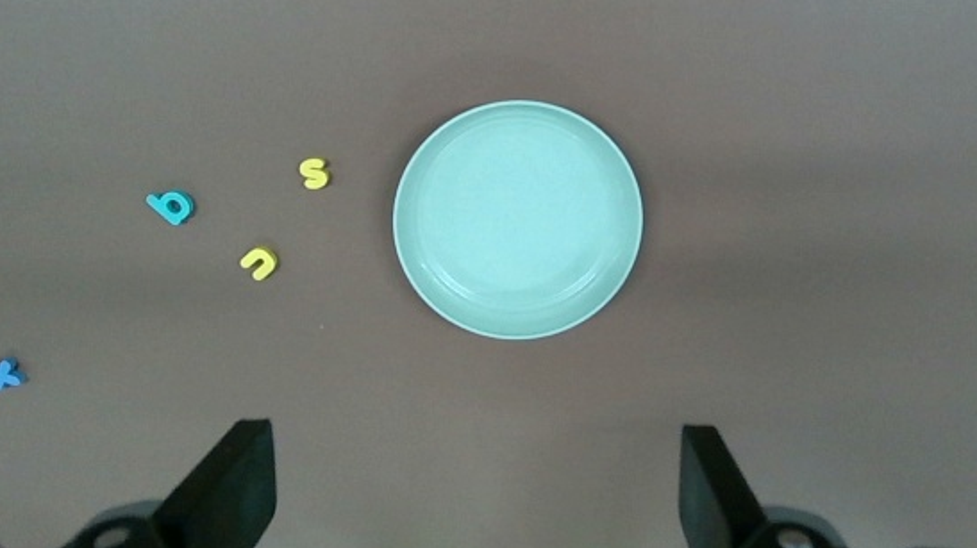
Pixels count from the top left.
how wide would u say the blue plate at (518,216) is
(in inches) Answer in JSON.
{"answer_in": 7.8}
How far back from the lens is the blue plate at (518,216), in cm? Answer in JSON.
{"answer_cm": 57.2}
